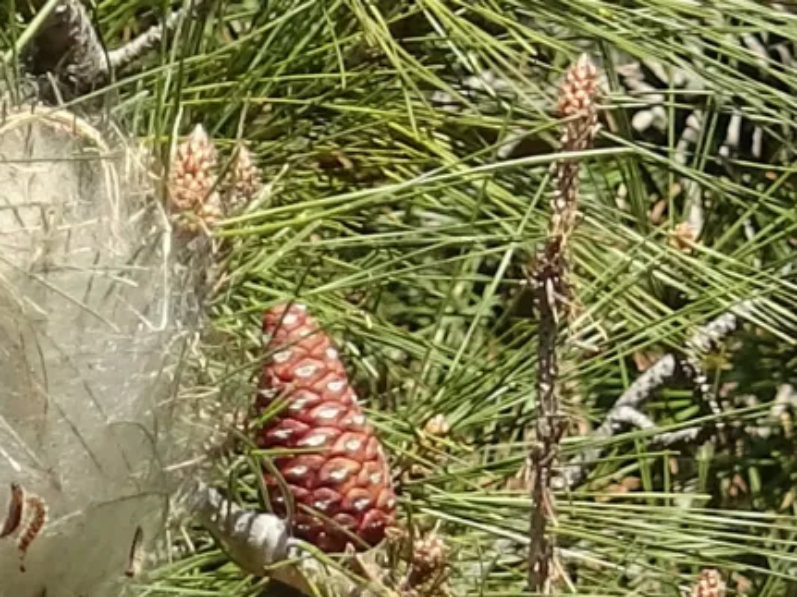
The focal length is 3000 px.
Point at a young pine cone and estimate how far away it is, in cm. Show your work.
Position in the image: (318, 440)
Edges: (280, 305), (354, 548)
Size in pixels = √((354 - 280)² + (548 - 305)²) = 254 px
True size ≈ 8.1 cm
Depth = focal length · true size / size in pixels = 3000 · 8.1 / 254 = 95.7 cm
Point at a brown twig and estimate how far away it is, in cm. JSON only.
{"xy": [550, 328], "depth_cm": 92.9}
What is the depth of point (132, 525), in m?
0.89
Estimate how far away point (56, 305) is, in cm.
86.4
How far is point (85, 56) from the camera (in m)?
1.07
